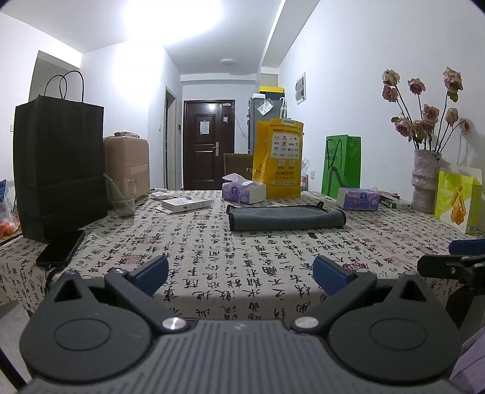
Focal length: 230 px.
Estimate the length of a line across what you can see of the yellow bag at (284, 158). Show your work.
Real span ≈ 18.9 cm
Opposite edges: (254, 157), (301, 159)
Span in the image = √((301 − 254)² + (159 − 157)²) = 47 px
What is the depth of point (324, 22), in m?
1.503
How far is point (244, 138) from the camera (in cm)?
481.5
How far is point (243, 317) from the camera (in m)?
0.260
